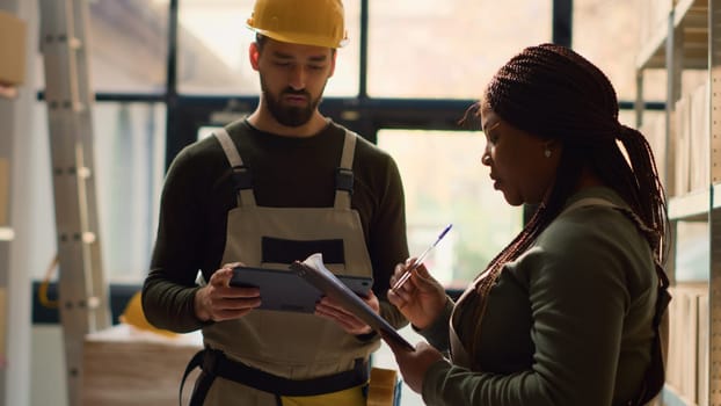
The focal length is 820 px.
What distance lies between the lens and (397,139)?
4141 mm

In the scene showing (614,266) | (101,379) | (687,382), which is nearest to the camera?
(614,266)

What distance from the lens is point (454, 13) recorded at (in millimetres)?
4148

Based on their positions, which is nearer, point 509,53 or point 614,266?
point 614,266

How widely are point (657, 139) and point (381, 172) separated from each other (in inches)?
59.1

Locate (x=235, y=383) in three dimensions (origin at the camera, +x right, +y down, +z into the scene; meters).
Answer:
(-0.26, 0.37, 1.70)

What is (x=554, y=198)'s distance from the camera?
1.20 m

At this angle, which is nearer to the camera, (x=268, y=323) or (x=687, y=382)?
(x=268, y=323)

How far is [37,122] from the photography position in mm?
4512

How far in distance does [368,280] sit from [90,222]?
2.56 metres

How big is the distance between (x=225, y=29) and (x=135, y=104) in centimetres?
63

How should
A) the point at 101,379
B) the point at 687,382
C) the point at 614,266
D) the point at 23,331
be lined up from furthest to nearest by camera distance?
the point at 23,331, the point at 101,379, the point at 687,382, the point at 614,266

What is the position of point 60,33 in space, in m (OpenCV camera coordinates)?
(-1.31, -0.74, 3.56)

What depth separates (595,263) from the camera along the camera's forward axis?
1038 mm

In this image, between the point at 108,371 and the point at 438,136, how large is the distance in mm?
1917

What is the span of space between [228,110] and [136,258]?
953mm

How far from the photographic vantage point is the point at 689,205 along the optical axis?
232 centimetres

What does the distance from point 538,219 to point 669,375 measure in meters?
1.67

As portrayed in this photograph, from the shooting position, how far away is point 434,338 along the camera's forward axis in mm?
1460

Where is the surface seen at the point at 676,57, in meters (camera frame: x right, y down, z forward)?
(1.06, -0.49, 2.73)

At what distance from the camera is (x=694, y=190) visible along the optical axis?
233 centimetres

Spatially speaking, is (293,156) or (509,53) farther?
(509,53)

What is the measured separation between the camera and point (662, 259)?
1322 mm
